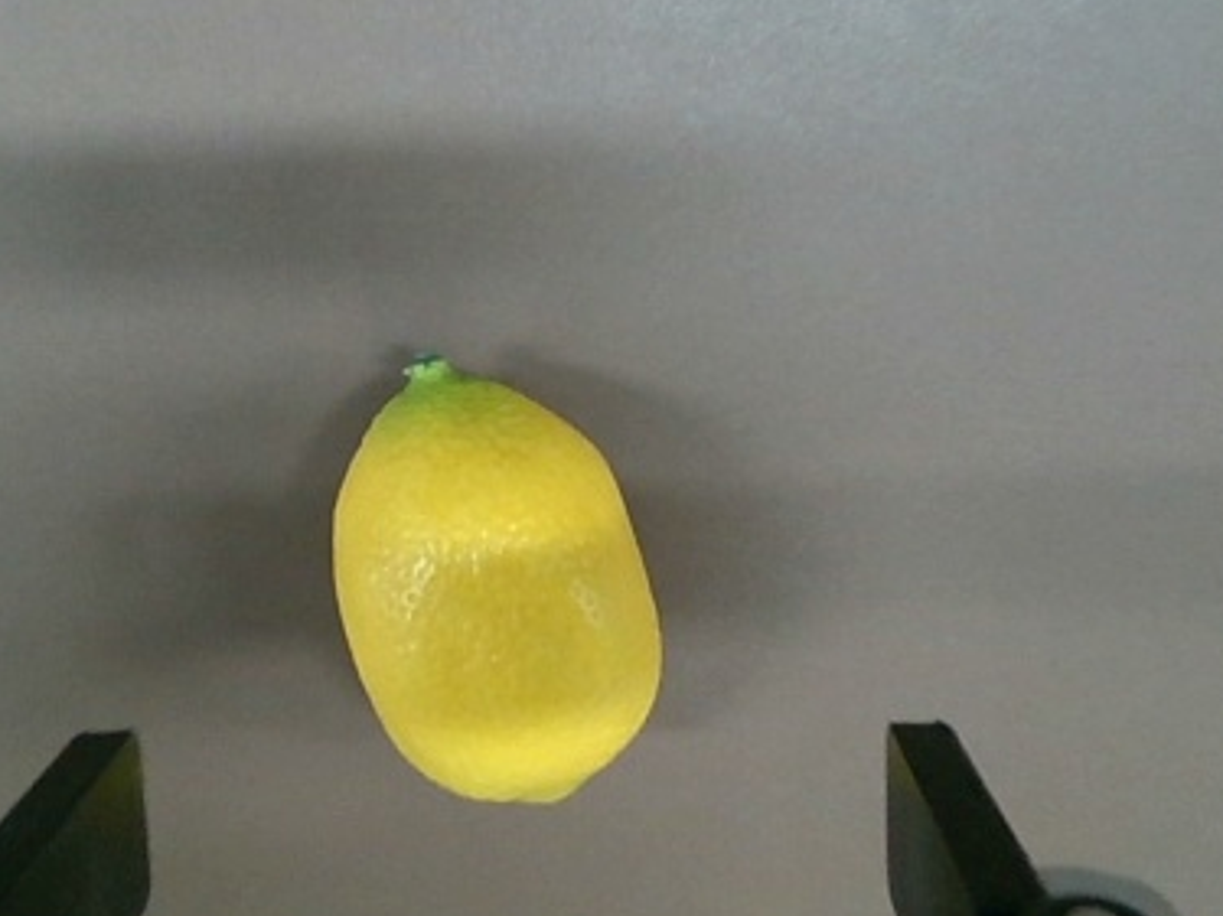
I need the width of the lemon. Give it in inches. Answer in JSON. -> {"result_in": 2.3}
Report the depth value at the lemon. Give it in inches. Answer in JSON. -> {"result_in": 9.0}
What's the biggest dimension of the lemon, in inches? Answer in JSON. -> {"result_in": 3.6}
